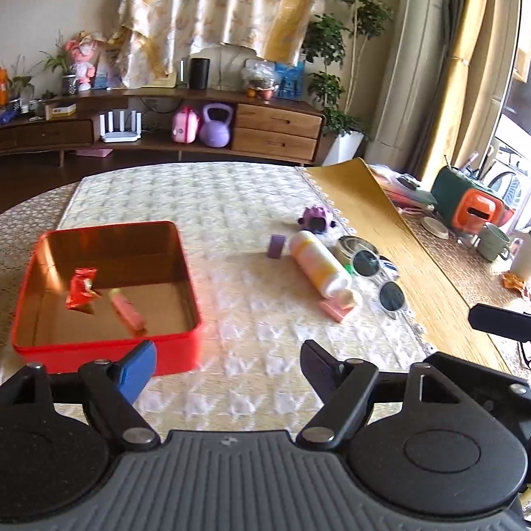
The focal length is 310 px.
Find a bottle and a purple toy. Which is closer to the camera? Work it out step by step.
Bottle: at (319, 264), depth ≈ 39.6 cm
Purple toy: at (317, 220), depth ≈ 49.8 cm
Comparison: 39.6 < 49.8
Closer: bottle
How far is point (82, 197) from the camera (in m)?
0.532
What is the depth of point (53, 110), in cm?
146.2
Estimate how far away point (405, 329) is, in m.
0.376
